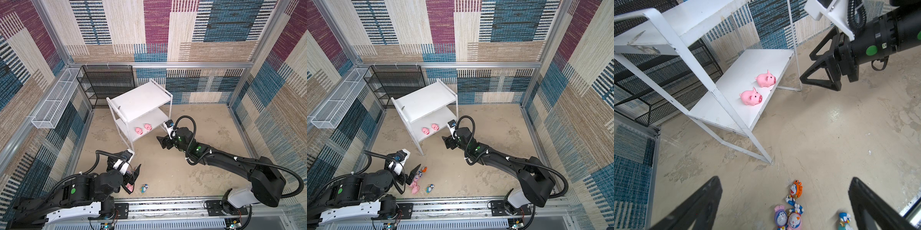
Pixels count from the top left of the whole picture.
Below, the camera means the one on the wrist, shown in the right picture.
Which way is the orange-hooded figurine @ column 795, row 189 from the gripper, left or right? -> right
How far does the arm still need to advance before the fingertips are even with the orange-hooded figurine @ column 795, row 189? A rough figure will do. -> 132 millimeters
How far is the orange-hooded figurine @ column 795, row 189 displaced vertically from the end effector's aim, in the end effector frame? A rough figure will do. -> down: 203 millimeters
